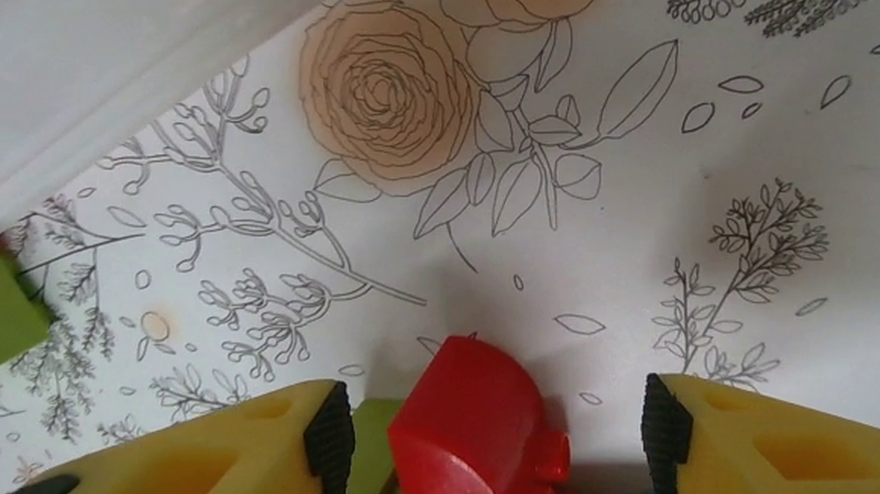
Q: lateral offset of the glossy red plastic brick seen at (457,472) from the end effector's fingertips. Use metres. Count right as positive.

-0.007

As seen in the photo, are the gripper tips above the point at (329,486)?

yes

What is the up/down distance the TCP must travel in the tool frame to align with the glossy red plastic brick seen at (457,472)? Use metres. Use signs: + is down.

+0.015

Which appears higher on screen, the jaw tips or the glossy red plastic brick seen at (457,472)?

the jaw tips

